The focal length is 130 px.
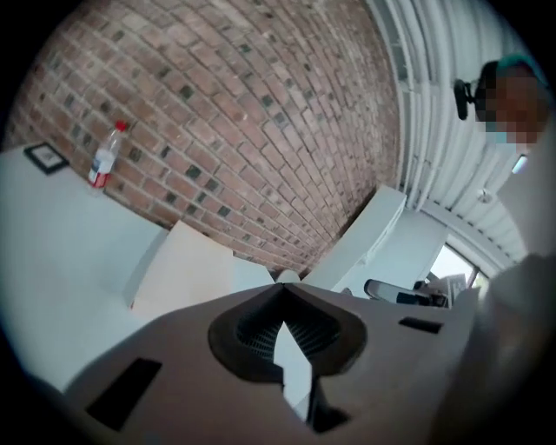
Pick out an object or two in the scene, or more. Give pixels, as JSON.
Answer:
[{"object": "board", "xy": [186, 269]}]

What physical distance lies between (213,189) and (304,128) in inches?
17.68

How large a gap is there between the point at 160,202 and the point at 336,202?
0.982 meters

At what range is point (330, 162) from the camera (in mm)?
669

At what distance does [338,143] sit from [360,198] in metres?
0.643

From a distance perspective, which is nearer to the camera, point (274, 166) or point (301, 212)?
point (274, 166)

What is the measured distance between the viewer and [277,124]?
430mm

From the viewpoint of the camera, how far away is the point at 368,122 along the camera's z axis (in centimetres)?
65.2

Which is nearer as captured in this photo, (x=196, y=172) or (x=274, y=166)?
(x=196, y=172)

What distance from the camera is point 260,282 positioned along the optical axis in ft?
1.990

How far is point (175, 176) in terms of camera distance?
35.0 centimetres

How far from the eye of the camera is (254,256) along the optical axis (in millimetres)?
730

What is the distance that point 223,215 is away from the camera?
0.513 meters

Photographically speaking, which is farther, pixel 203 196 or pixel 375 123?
pixel 375 123

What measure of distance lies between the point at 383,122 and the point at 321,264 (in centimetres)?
129.2

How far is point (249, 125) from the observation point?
0.388m

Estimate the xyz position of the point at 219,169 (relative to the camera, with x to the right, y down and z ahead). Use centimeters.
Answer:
(-21.0, -17.7, 41.7)

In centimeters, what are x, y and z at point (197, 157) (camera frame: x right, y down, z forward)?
(-26.5, -20.1, 36.1)
